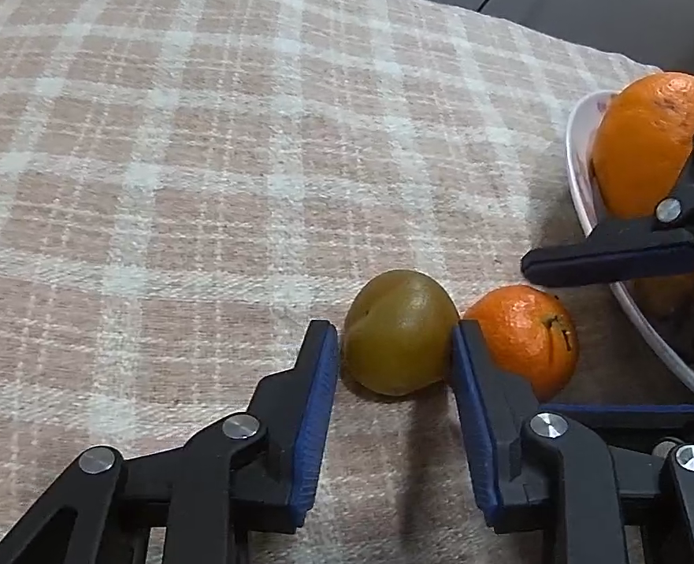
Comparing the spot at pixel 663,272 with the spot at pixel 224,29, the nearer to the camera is the spot at pixel 663,272.
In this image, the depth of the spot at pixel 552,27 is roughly 45.1 cm.
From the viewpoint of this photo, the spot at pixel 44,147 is 14.1 cm away.
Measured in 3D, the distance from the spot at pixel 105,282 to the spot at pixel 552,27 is 52.1 cm.
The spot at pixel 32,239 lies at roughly 12.6 cm from the camera.
